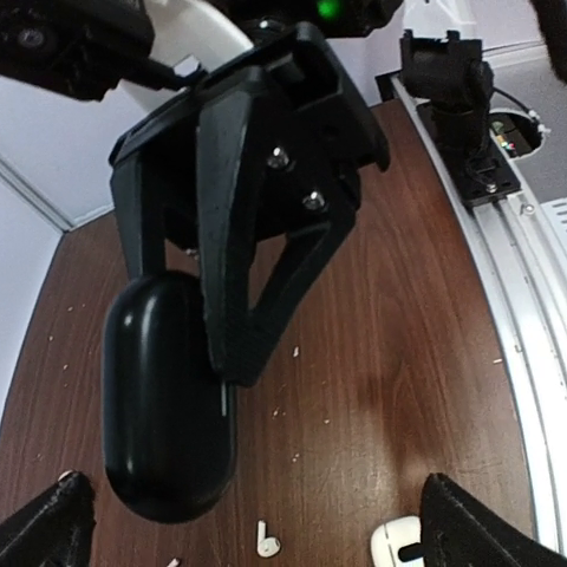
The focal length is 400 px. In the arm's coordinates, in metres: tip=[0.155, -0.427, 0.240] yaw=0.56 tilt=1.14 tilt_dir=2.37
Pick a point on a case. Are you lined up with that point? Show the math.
Case: at (392, 542)
Where the gripper would land if lowered vertically: (390, 528)
Offset right in the image ≈ 0.001 m
Offset up in the image ≈ -0.011 m
Image right, in the arm's axes = (cos(yaw), sin(yaw)) = (cos(0.56), sin(0.56)) = (0.847, 0.531)
Image up, in the arm's axes = (-sin(yaw), cos(yaw)) = (-0.531, 0.847)
Move = offset right * image right + offset up * image up = 0.001 * (0.847, 0.531) + (-0.011) * (-0.531, 0.847) = (0.007, -0.009) m
Target = tip + move = (0.155, -0.427) + (0.007, -0.009) = (0.162, -0.436) m
Length of the move = sqrt(0.007^2 + (-0.009)^2) = 0.011 m
Lined up (within 0.02 m)? 0.011 < 0.02, so yes
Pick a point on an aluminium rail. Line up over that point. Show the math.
Aluminium rail: at (560, 391)
Where the gripper would land if lowered vertically: (390, 528)
Offset right in the image ≈ 0.149 m
Offset up in the image ≈ 0.073 m
Image right, in the arm's axes = (cos(yaw), sin(yaw)) = (cos(0.56), sin(0.56)) = (0.847, 0.531)
Image up, in the arm's axes = (-sin(yaw), cos(yaw)) = (-0.531, 0.847)
Move = offset right * image right + offset up * image up = 0.149 * (0.847, 0.531) + 0.073 * (-0.531, 0.847) = (0.087, 0.141) m
Target = tip + move = (0.155, -0.427) + (0.087, 0.141) = (0.242, -0.286) m
Length of the move = sqrt(0.087^2 + 0.141^2) = 0.166 m
Lined up to begin with (within 0.02 m)? 0.166 >= 0.02, so no
